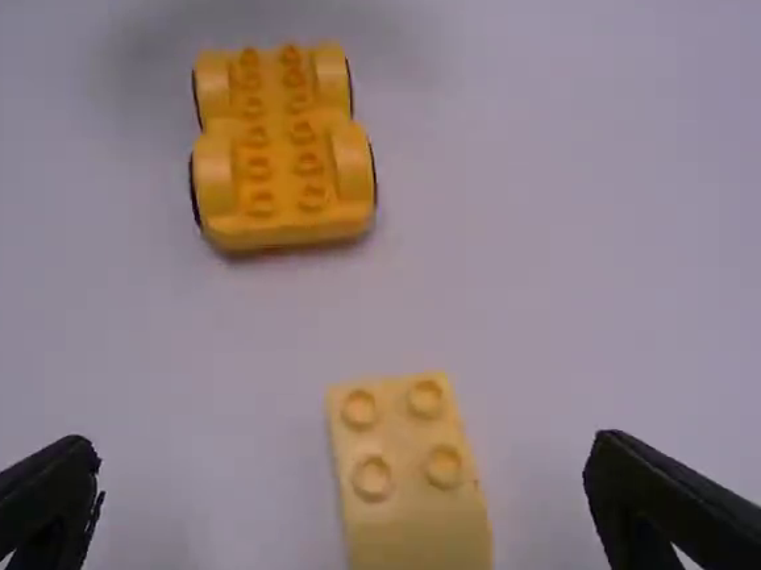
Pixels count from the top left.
The small pale-yellow four-stud block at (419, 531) is located 30 millimeters from the end effector's fingertips.
